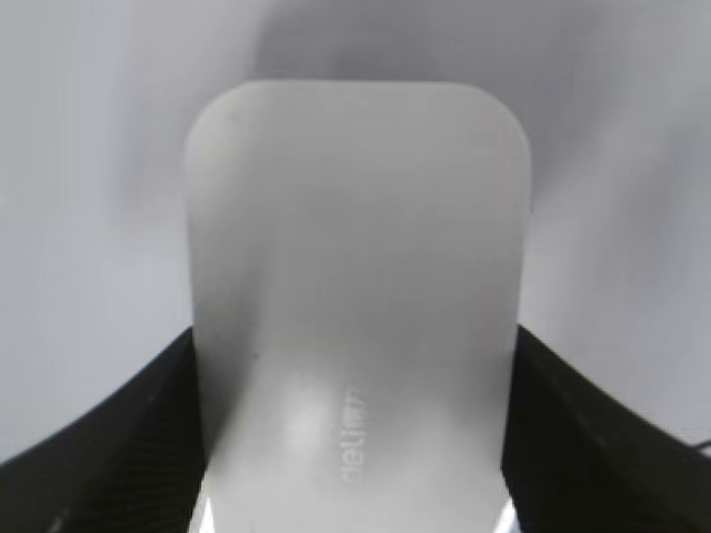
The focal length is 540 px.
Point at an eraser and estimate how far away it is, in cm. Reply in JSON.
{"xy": [357, 290], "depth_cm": 9.7}
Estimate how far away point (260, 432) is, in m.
0.10
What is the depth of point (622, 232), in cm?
17.5
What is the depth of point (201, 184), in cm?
9.3
